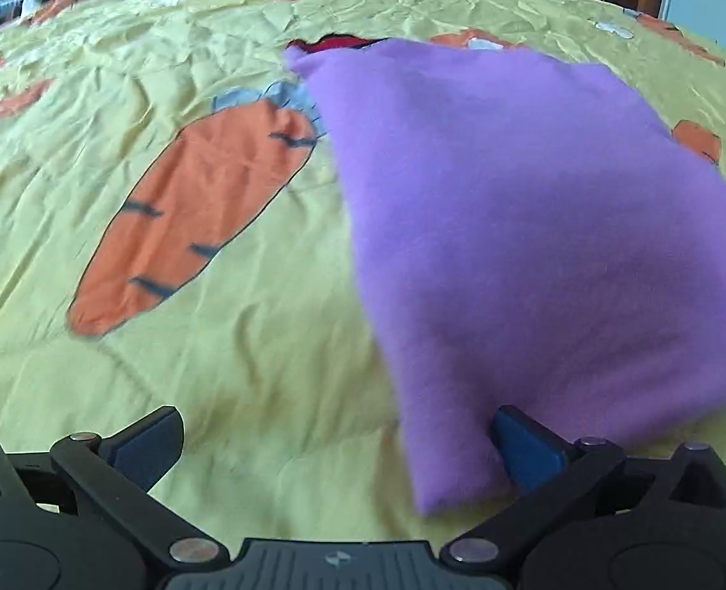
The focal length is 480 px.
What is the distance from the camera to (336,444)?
149mm

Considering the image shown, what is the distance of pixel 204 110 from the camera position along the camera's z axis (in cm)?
29.2

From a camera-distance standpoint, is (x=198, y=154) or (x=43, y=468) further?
(x=198, y=154)

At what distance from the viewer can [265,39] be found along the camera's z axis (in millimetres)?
391

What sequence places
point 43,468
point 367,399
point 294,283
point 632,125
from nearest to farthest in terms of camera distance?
1. point 43,468
2. point 367,399
3. point 294,283
4. point 632,125

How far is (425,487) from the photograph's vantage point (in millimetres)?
127

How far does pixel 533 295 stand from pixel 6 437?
0.678ft

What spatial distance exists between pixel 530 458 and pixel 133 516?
0.293 ft

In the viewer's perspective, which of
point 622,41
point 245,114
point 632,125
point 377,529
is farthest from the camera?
point 622,41

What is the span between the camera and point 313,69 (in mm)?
261

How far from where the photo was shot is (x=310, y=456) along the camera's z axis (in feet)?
0.479

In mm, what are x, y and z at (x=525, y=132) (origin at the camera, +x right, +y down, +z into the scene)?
(83, -81, 221)

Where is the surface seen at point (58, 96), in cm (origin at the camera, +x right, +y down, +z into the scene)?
(-25.8, -17.3, 32.2)

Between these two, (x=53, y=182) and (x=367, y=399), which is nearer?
(x=367, y=399)

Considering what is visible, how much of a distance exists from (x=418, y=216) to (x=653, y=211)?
0.115 meters

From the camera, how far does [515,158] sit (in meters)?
0.201

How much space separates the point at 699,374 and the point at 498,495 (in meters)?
0.090

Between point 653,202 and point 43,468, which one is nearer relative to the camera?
point 43,468

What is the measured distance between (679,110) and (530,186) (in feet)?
0.945

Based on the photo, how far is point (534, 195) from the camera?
185 millimetres

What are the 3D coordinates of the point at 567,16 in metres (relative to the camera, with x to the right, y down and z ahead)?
(0.266, -0.353, 0.493)

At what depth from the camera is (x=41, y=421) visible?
0.483ft

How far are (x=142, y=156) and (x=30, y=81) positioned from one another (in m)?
0.247
